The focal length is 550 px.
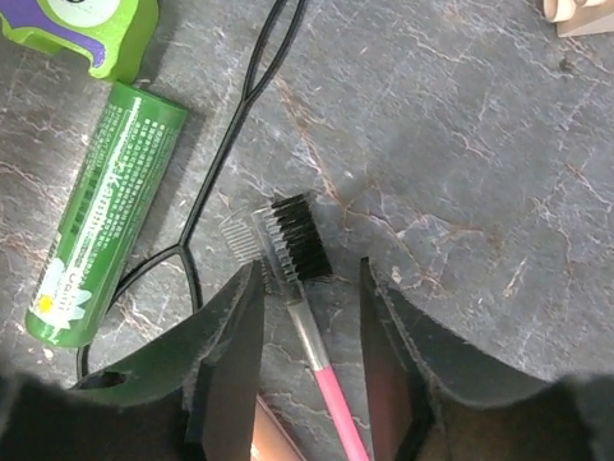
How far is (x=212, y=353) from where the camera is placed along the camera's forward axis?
88mm

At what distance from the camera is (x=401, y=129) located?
0.15 metres

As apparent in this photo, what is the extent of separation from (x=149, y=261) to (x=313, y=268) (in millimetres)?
45

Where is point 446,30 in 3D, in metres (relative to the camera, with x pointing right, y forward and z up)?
(0.037, 0.144, 0.053)

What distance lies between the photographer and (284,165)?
0.15 m

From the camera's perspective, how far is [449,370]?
7.8 cm

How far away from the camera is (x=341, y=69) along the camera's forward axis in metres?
0.15

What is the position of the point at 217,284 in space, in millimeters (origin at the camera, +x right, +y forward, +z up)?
(-25, 155, -15)

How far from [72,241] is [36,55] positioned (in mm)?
52

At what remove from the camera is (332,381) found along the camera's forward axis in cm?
15.6

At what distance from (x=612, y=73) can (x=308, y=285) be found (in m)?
0.10

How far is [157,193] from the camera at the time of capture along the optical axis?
15.1 centimetres

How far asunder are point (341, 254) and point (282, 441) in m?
0.05

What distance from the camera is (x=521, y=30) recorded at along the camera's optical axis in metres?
0.14

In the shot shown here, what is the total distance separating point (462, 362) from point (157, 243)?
9.7 cm

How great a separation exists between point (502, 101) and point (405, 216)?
1.60 inches

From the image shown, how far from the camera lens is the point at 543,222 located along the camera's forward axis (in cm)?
15.3

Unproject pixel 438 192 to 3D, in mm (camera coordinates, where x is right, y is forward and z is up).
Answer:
(36, 151, 11)
